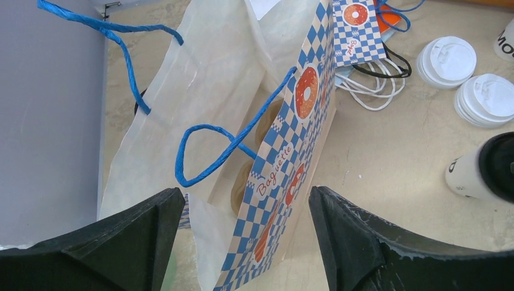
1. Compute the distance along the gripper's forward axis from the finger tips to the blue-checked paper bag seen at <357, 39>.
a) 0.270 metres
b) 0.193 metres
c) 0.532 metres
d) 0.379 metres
d
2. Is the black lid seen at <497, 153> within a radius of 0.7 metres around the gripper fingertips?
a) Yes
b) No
a
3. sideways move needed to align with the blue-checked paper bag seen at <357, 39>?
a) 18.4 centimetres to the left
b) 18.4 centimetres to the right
b
